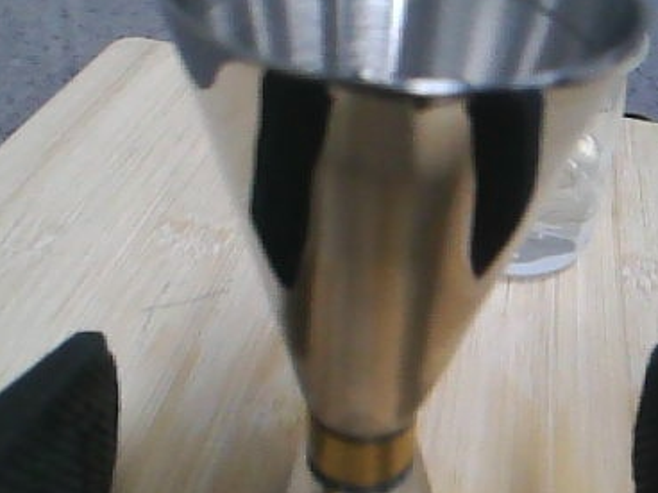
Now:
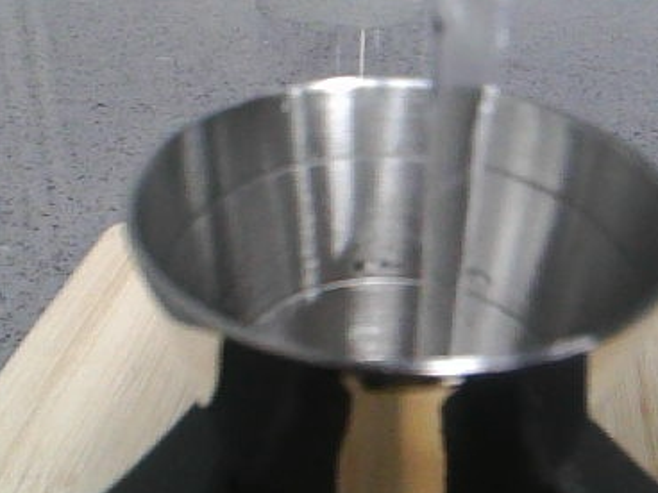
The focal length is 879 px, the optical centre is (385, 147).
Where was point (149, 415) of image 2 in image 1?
[140, 185]
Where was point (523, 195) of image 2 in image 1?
moved
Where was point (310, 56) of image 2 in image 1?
out of view
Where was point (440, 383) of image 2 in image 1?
moved
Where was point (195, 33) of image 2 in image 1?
out of view
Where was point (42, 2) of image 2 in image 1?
out of view
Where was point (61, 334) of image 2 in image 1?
[62, 120]
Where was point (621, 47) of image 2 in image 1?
out of view
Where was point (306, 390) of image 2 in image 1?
on the gripper
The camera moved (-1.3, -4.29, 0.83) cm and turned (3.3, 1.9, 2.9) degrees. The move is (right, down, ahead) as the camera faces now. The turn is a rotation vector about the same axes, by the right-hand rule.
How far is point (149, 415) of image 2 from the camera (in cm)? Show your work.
Match in image 1: (140, 185)
Lens distortion: small
Corrected for the turn = (140, 185) rotated by (-3.3, -1.9, -2.9) degrees = (111, 250)
Parallax in y = 250 - 415 = -165 px
Pixels from centre = 250 - 147 = 103 px
Depth = (focal length · move down - pixels from centre · move ahead) / parallax = (879 · (-4.29) - 103 · 0.83) / (-165) = (-3770.91 - 85.49) / (-165) = -3856.4 / (-165) = 23.4 cm
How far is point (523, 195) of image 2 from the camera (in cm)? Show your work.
Match in image 1: it moved, so can't triangulate
Depth ≈ 9.1 cm
